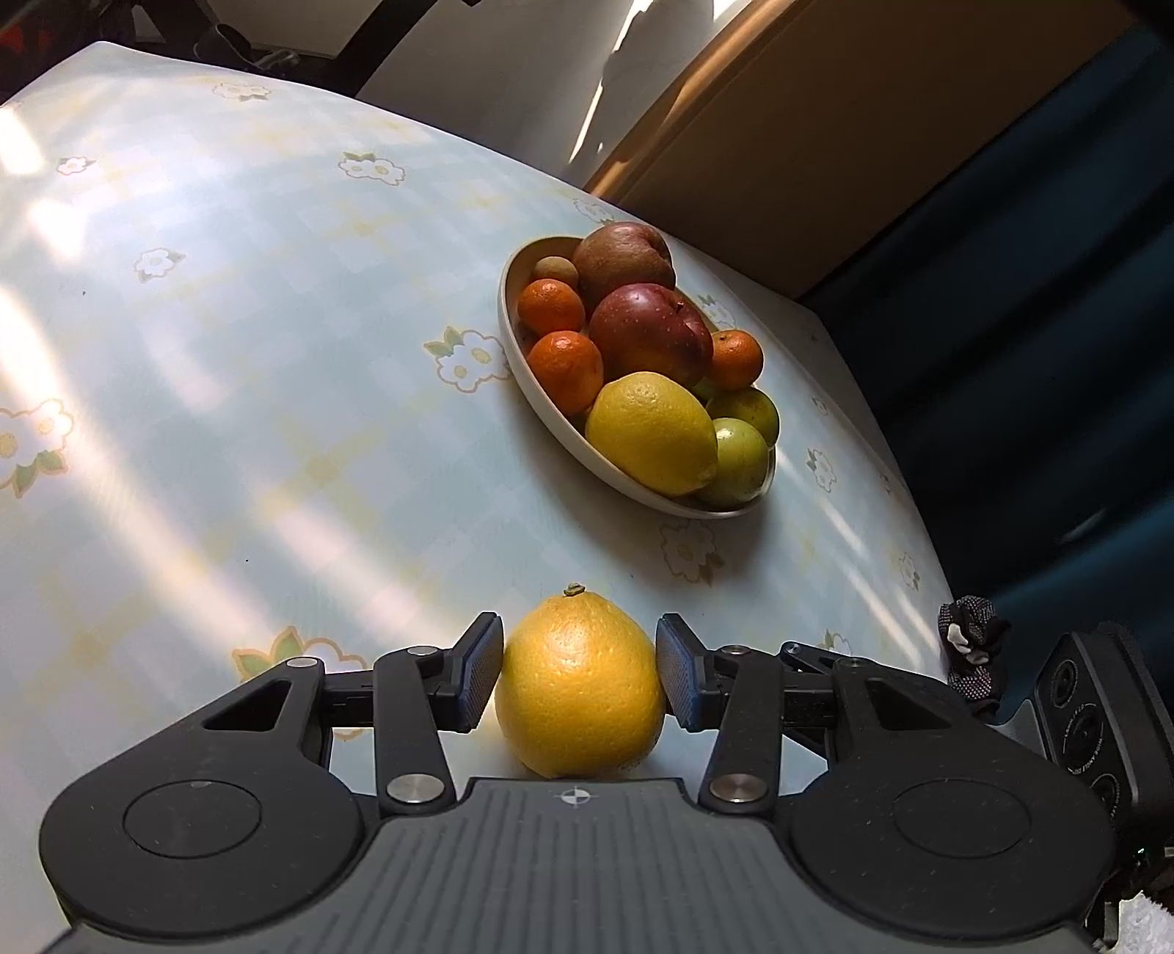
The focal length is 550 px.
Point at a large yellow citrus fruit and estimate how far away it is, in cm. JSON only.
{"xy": [577, 697], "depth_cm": 11.8}
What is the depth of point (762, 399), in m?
0.281
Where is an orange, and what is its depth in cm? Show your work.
Position in the image: (564, 362)
Edge pixels: (547, 334), (592, 402)
Size in the image = √((592 − 547)² + (402 − 334)²) = 82 px
True size ≈ 3.4 cm
Distance = focal length × true size ÷ size in the image = 550 × 3.4 ÷ 82 = 22.8 cm
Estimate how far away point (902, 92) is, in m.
0.338
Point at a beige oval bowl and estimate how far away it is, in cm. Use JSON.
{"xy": [544, 405], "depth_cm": 21.5}
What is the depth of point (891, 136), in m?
0.386
